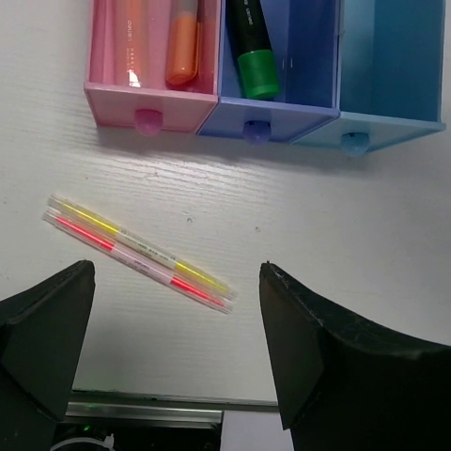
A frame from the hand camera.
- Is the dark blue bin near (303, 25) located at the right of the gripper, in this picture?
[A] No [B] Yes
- [B]
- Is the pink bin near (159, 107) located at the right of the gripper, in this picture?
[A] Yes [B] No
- [B]
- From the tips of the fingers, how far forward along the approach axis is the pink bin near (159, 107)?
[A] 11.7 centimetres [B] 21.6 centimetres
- [A]
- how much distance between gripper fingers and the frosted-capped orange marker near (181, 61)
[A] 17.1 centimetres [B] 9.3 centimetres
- [A]
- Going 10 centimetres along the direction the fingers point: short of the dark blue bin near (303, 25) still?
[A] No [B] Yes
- [B]
